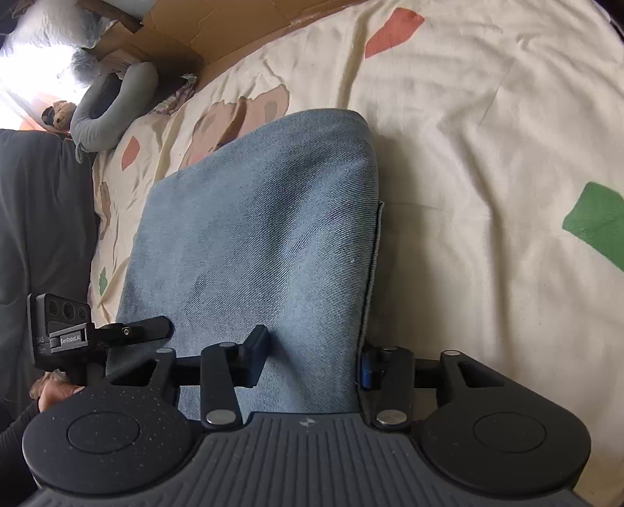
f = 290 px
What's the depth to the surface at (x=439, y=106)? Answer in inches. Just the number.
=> 6.4
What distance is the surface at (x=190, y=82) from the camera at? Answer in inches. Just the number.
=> 21.6
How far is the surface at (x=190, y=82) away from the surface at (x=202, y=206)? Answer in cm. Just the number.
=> 56.6
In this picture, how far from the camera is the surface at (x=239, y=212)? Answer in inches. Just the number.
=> 6.4
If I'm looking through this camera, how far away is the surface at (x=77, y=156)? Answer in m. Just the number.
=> 0.516
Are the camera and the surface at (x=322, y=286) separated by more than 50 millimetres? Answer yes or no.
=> yes
